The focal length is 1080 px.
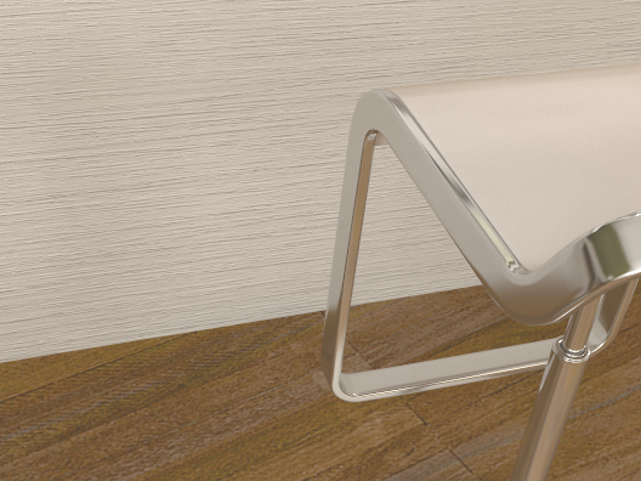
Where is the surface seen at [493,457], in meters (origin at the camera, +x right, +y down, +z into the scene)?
(0.26, 0.33, 1.64)

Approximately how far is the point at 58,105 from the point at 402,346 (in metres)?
0.71

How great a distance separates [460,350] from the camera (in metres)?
1.82

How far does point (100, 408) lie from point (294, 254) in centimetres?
40

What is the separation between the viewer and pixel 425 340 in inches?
72.2

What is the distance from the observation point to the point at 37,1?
1351 mm

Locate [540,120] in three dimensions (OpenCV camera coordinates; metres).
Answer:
(0.20, -0.11, 0.99)

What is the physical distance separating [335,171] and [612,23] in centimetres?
48

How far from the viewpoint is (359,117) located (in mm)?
1067

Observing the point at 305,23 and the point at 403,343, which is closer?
the point at 305,23

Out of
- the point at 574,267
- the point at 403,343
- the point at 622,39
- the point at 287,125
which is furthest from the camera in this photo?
the point at 403,343

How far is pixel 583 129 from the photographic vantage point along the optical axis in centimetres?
98

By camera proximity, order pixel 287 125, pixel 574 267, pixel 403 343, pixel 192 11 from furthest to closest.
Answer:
pixel 403 343, pixel 287 125, pixel 192 11, pixel 574 267

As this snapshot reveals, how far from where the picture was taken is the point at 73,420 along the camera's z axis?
1.62 m

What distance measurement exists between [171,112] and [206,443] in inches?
19.5

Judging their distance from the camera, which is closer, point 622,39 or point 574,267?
point 574,267

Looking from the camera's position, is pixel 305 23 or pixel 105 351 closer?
pixel 305 23

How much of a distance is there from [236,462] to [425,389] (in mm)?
382

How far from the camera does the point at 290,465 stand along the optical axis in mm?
1592

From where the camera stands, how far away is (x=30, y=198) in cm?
153

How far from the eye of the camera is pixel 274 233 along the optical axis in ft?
5.65

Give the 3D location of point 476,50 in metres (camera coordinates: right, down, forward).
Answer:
(0.23, -0.28, 1.63)

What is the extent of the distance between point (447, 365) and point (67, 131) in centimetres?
61
